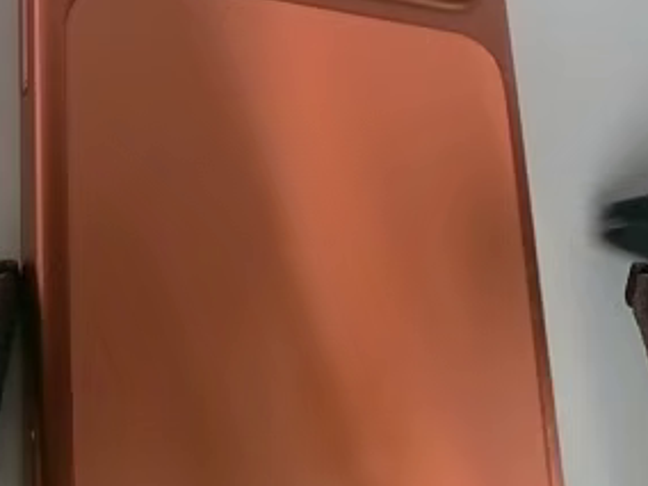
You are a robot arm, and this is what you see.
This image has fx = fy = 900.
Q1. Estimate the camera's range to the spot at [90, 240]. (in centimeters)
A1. It's roughly 9.1 cm from the lens.

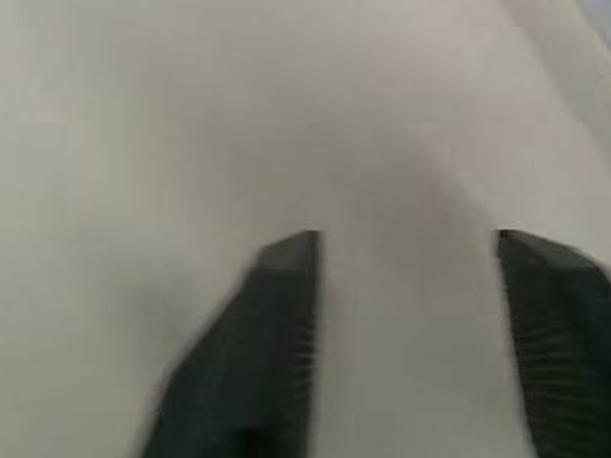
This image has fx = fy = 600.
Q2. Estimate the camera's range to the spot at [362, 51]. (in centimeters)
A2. It's roughly 13.6 cm from the lens.

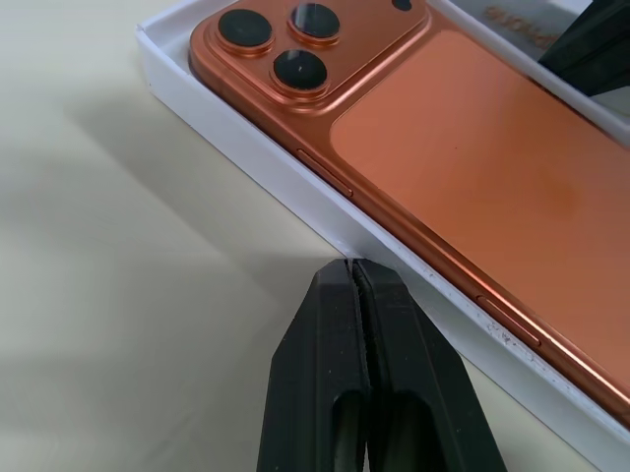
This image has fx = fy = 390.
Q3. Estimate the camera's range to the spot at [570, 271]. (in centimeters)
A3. It's roughly 8.6 cm from the lens.

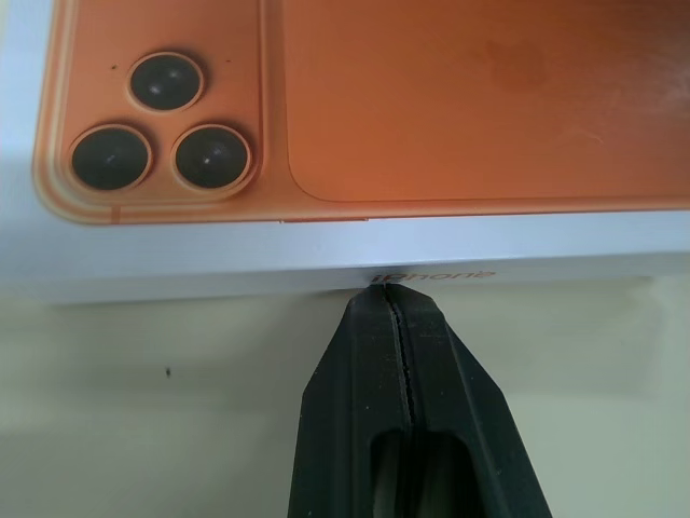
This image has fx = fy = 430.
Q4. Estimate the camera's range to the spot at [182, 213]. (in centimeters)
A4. It's roughly 7.9 cm from the lens.

